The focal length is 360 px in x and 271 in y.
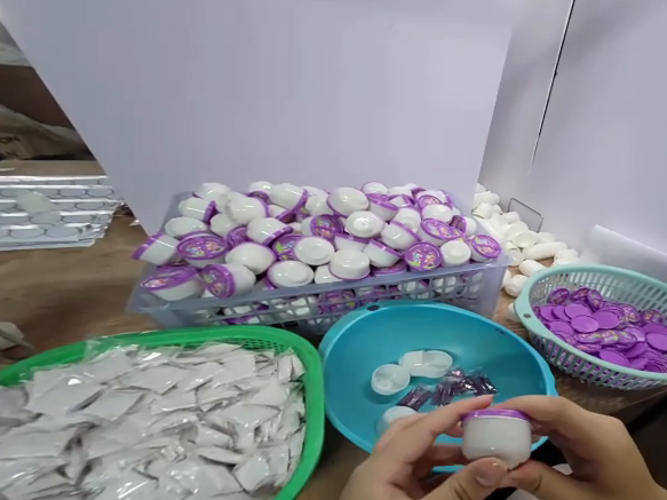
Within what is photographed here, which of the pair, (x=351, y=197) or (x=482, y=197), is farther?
(x=482, y=197)

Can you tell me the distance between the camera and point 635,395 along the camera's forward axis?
337 mm

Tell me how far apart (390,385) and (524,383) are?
16.4 cm

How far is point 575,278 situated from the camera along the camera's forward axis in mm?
617

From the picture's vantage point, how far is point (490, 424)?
17.2cm

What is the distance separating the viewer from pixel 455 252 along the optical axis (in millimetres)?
430

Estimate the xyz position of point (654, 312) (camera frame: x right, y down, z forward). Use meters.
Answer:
(0.517, 0.125, 0.450)

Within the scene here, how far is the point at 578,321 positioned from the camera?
0.479 m

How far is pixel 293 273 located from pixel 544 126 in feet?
2.165

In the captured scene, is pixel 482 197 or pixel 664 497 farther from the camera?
pixel 482 197

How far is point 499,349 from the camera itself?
0.403m

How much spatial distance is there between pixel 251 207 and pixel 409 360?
0.299m

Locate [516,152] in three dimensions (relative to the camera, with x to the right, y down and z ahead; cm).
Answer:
(39.0, -29.5, 76.4)

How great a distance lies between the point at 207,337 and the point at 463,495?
35.2 centimetres

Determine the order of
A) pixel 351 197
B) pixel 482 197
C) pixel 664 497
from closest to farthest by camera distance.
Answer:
pixel 664 497
pixel 351 197
pixel 482 197

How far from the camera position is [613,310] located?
1.554 feet

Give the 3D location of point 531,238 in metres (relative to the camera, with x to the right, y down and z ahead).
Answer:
(0.401, -0.045, 0.691)

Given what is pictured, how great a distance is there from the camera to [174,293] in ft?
1.406

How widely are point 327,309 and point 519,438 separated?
340 millimetres

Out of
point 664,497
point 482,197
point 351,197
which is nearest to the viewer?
point 664,497

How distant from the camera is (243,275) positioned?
41.7 centimetres

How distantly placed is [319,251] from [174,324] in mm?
176
